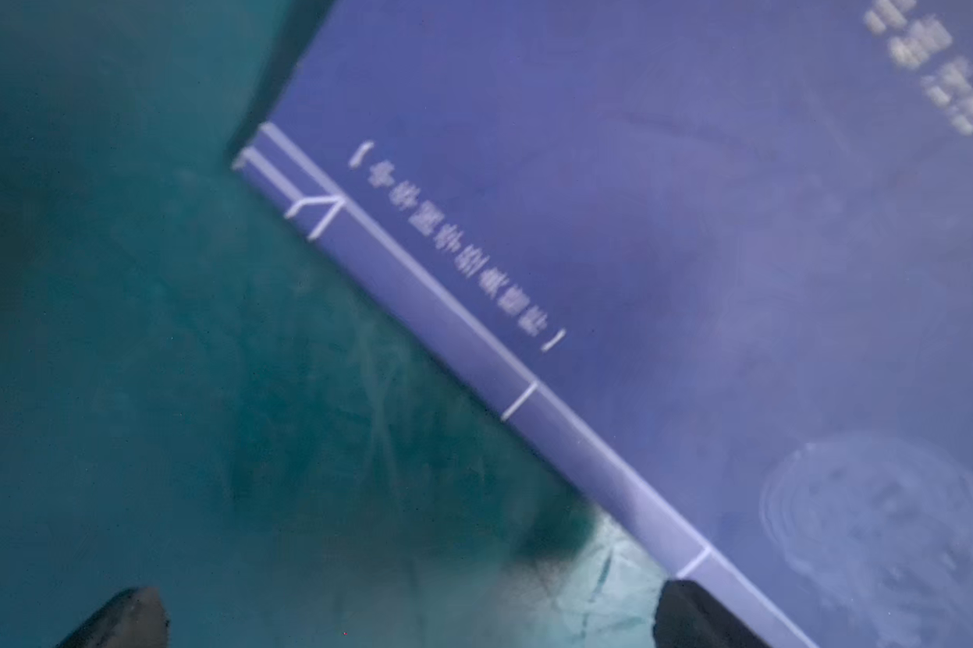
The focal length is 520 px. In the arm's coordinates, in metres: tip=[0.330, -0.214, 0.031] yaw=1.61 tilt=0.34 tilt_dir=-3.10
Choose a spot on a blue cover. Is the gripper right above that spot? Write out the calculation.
Blue cover: at (695, 140)
Going straight down, the gripper lands at: (415, 510)
Gap right in the picture ≈ 0.048 m
Gap up in the picture ≈ 0.071 m
Picture right, in the arm's axes = (cos(yaw), sin(yaw)) = (cos(1.61), sin(1.61)) = (-0.039, 0.999)
Picture up, in the arm's axes = (-sin(yaw), cos(yaw)) = (-0.999, -0.039)
Move = gap right * picture right + gap up * picture up = 0.048 * (-0.039, 0.999) + 0.071 * (-0.999, -0.039) = (-0.073, 0.045) m
Target = tip + move = (0.330, -0.214) + (-0.073, 0.045) = (0.257, -0.169) m
Distance to move = sqrt((-0.073)^2 + 0.045^2) = 0.086 m
Lined up (within 0.02 m)? 0.086 >= 0.02, so no
